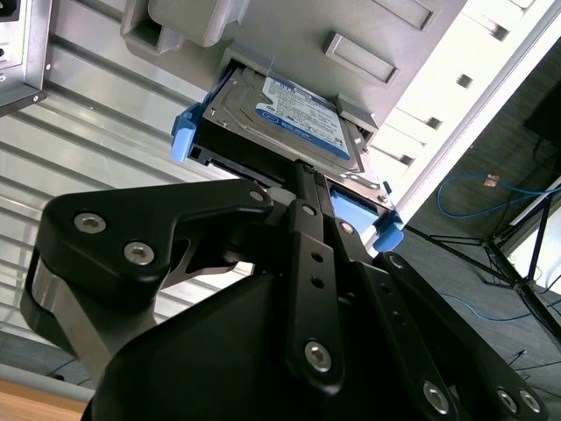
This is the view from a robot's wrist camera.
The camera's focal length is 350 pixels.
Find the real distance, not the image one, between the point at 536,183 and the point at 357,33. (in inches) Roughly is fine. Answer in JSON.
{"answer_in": 50}

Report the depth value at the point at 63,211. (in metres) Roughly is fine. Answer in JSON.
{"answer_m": 0.07}

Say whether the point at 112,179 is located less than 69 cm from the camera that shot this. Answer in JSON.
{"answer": true}

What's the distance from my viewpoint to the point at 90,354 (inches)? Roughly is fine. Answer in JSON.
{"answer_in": 3}

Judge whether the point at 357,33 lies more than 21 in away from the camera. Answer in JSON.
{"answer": false}

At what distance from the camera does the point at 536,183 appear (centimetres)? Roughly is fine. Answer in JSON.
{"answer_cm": 120}

